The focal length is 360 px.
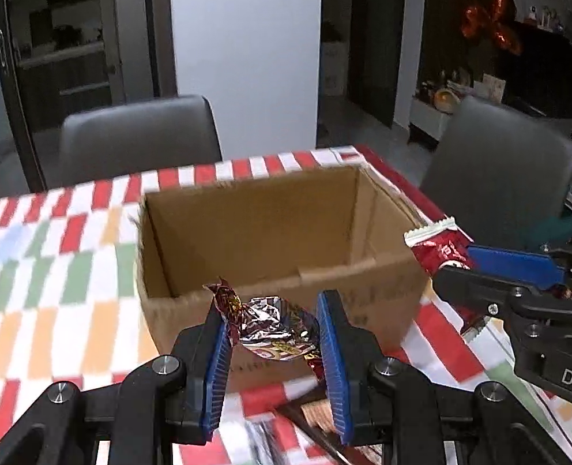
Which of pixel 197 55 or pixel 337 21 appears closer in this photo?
pixel 197 55

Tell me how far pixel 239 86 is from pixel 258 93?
0.295ft

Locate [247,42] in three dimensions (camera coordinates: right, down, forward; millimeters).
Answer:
(-152, -751, 1257)

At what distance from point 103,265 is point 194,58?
3.512 feet

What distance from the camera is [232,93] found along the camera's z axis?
137.0 cm

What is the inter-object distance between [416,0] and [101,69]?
280.0 centimetres

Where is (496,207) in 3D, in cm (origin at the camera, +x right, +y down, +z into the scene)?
(51.4, -5.4, 75.4)

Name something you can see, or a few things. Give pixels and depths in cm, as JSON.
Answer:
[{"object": "crinkled foil-wrapped candy", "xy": [272, 323], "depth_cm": 11.1}, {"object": "packet", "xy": [439, 248], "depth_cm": 16.9}, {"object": "open cardboard box", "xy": [281, 245], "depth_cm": 40.9}, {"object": "checked tablecloth", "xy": [10, 280], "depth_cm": 41.5}]

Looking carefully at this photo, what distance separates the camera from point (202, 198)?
34.2 centimetres

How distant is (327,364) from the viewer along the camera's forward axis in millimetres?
100

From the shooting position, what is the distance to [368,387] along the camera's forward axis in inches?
3.12

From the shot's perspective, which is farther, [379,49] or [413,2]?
[379,49]

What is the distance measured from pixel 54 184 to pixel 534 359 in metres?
2.665

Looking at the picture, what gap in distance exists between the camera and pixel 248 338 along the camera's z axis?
0.364 ft

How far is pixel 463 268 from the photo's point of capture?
0.153m

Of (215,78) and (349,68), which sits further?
(349,68)

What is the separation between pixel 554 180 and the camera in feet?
2.055

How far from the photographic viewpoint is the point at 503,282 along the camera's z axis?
0.436 feet
